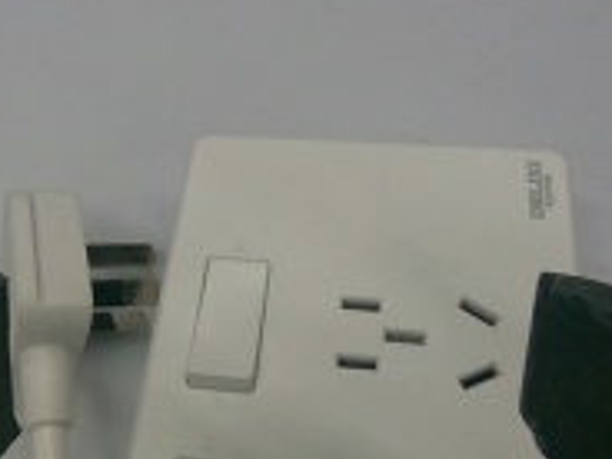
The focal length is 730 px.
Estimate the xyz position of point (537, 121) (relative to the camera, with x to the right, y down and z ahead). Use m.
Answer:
(0.060, -0.028, 0.205)

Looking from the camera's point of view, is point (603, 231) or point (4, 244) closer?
point (4, 244)

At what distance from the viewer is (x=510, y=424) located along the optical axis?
138 millimetres

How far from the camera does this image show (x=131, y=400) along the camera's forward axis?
0.165m

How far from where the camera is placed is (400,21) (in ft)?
0.740

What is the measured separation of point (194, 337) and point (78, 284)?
27mm

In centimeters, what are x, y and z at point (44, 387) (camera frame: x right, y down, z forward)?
(-5.4, 3.3, 14.3)

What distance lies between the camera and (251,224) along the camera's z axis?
161 mm

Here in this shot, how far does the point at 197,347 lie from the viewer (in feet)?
0.475

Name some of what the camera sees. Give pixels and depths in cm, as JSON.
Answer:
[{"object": "power strip", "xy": [360, 424], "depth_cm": 13.8}, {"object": "plug", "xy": [54, 287], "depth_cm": 14.3}]

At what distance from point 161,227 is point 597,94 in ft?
0.401

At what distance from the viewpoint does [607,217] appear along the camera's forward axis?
189mm

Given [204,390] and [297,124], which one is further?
[297,124]

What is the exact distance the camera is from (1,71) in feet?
0.723

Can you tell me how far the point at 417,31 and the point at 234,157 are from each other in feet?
0.270

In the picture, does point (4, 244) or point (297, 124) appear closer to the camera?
point (4, 244)

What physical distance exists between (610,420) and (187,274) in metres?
0.092

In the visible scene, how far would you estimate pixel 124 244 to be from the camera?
0.174 meters
